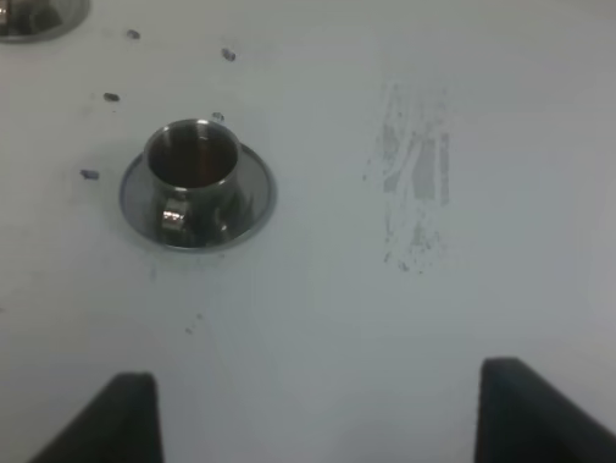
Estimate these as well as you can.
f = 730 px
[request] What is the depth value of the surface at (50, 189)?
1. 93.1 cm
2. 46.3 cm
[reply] 2. 46.3 cm
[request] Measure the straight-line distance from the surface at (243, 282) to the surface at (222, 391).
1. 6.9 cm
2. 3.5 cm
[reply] 1. 6.9 cm
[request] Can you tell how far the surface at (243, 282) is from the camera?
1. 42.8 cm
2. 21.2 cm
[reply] 1. 42.8 cm
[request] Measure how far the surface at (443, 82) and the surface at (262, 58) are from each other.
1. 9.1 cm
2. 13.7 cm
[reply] 2. 13.7 cm
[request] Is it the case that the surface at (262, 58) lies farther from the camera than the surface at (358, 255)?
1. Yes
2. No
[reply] 1. Yes
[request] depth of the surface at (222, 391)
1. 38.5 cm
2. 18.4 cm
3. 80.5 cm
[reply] 1. 38.5 cm
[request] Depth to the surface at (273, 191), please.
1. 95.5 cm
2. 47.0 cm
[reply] 2. 47.0 cm
